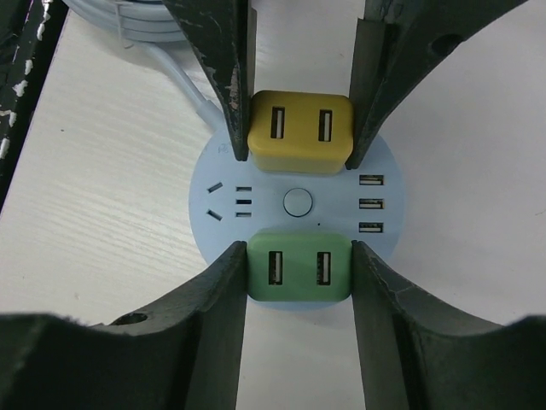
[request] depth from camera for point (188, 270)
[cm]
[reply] It's about 21.4 cm away.
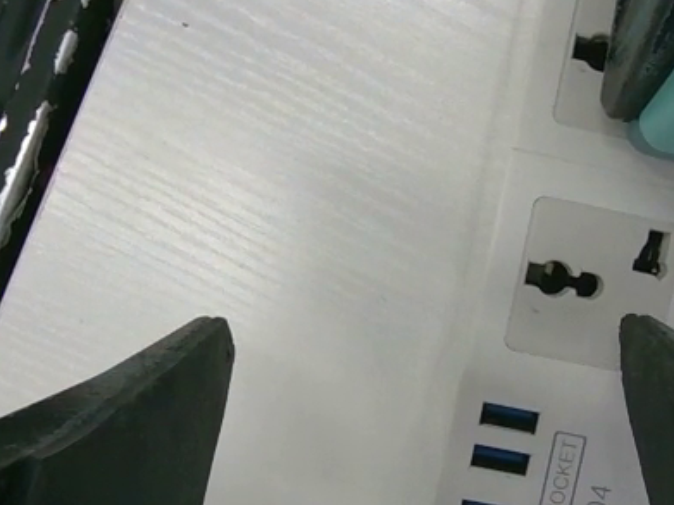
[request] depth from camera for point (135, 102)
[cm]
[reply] It's about 20.3 cm away.
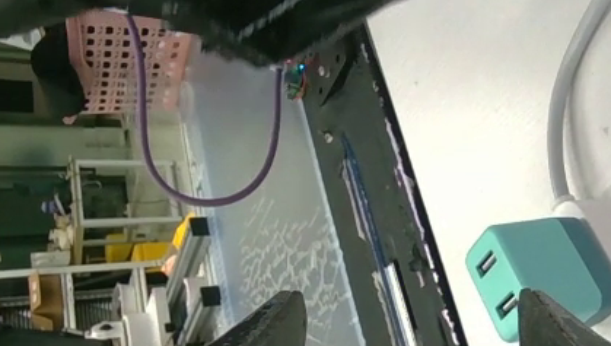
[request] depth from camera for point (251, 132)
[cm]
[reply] It's about 74.2 cm away.
